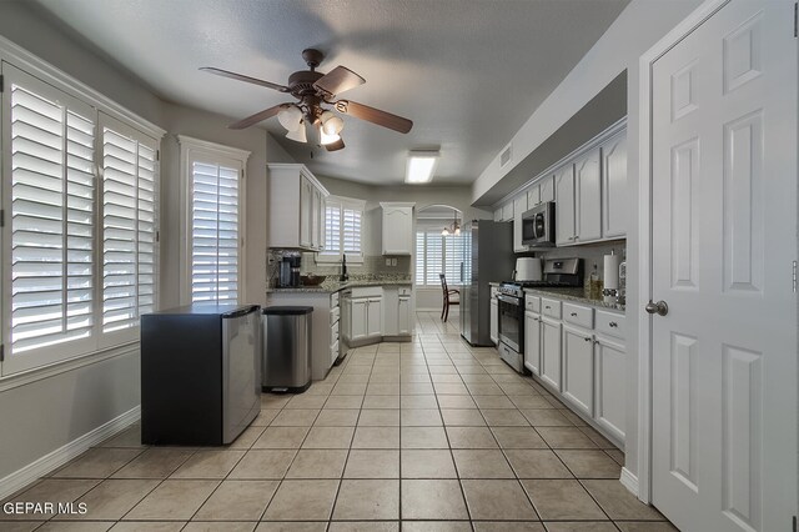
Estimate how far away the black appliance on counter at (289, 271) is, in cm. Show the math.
Edges: (289, 255), (289, 287)
Real size ~ 36.6 cm
Apparent size = 287 - 255 = 32 px
Focal length ~ 340 px
Depth = focal length * real size / apparent size = 340 * 36.6 / 32 = 388.9 cm
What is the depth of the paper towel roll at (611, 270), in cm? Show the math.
Edges: (611, 254), (610, 289)
Real size ~ 24.6 cm
Apparent size = sqrt((611 - 610)**2 + (289 - 254)**2) = 35 px
Depth = focal length * real size / apparent size = 340 * 24.6 / 35 = 239.0 cm
